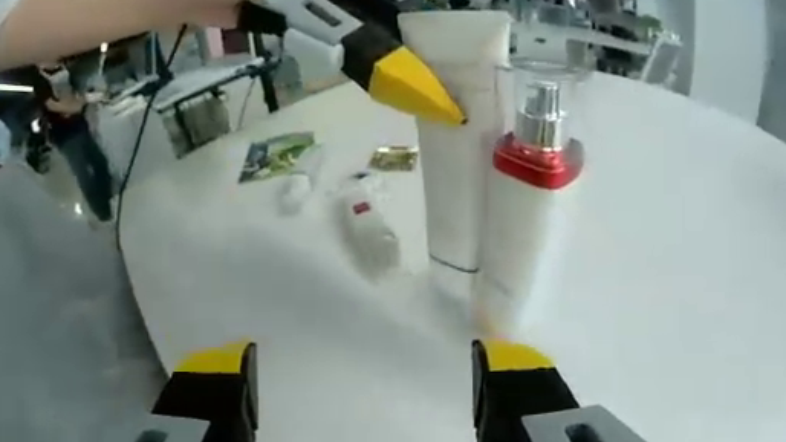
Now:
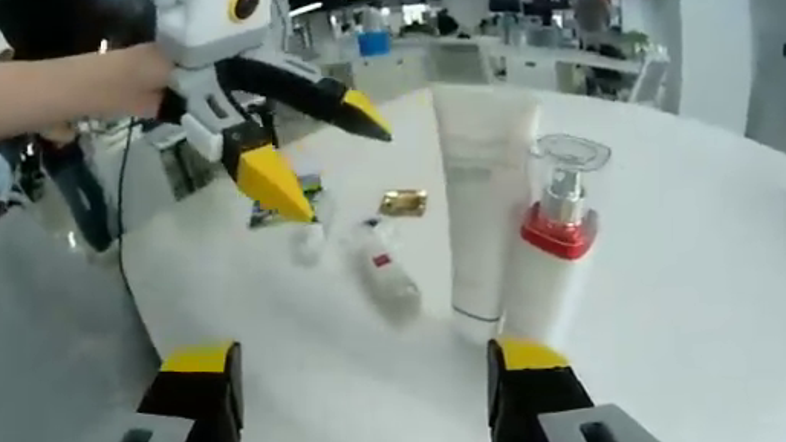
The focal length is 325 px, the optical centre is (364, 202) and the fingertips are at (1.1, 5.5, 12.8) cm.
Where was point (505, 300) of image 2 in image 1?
[483, 247]
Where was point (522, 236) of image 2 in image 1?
[495, 165]
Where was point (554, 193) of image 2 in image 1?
[528, 113]
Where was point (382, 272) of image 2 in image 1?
[361, 220]
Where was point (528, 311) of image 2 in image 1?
[505, 254]
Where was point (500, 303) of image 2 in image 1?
[479, 251]
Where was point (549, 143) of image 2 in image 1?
[524, 60]
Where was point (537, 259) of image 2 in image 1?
[512, 190]
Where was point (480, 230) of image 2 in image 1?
[454, 166]
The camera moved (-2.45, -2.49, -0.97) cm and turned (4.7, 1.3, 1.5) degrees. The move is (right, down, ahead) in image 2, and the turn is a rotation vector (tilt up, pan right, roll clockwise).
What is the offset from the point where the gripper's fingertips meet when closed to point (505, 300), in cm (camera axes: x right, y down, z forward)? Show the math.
In image 1: (483, 247)
Lens distortion: too large to triangulate
Estimated depth ≈ 18.4 cm
Right of the camera ≈ 8.9 cm
Down from the camera ≈ 6.2 cm
Offset = (right, down, depth) − fingertips = (8.9, 6.2, 18.4) − (1.1, 5.5, 12.8) = (7.8, 0.7, 5.6) cm
Between the fingers? no
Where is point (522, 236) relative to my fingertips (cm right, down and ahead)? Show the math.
In image 1: (495, 165)
Lens distortion: too large to triangulate
Estimated depth ≈ 15.4 cm
Right of the camera ≈ 8.2 cm
Down from the camera ≈ 1.8 cm
Offset = (right, down, depth) − fingertips = (8.2, 1.8, 15.4) − (1.1, 5.5, 12.8) = (7.1, -3.7, 2.6) cm
Between the fingers? no
